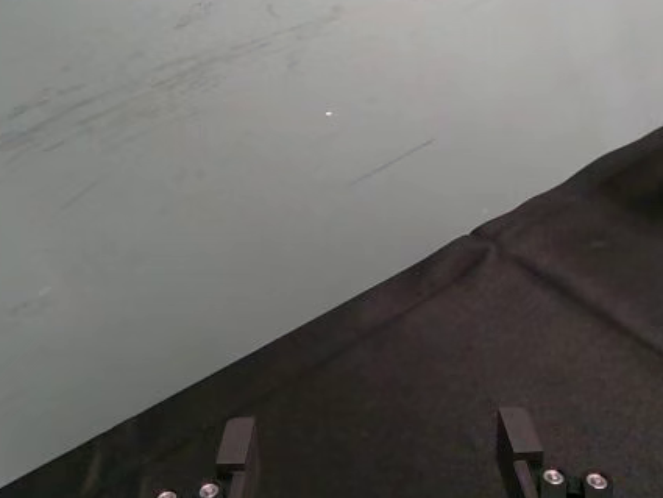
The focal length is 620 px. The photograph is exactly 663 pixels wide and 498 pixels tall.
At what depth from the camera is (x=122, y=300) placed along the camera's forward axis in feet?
2.261

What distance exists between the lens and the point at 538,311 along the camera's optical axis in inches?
13.75

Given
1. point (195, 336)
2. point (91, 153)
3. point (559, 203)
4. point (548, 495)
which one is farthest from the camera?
point (195, 336)

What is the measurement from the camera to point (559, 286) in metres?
0.359

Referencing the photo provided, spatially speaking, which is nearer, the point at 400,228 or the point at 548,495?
the point at 548,495

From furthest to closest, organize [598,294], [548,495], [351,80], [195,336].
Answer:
[195,336] > [351,80] > [598,294] > [548,495]

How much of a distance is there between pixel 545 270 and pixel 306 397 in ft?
0.533

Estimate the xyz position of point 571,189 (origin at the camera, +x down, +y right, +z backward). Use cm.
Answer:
(-4.3, 17.3, -43.3)

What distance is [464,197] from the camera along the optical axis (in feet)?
2.561

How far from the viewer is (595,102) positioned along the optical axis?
2.596 ft

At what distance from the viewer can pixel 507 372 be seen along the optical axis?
0.323 metres

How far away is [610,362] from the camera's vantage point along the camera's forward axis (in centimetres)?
30.1

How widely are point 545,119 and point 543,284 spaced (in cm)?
47.7

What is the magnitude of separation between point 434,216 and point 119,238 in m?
0.375

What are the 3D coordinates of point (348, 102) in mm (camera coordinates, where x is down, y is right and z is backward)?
(-166, 19, -685)

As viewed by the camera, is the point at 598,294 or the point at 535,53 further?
the point at 535,53

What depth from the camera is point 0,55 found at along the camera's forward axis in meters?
0.565

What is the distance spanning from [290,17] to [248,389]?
40.7 centimetres

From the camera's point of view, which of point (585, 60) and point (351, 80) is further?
point (585, 60)

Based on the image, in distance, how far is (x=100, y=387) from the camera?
721mm

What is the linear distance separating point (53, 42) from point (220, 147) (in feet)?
0.619

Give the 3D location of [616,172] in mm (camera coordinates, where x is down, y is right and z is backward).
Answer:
(-54, 204, -429)

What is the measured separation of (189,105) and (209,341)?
0.915ft
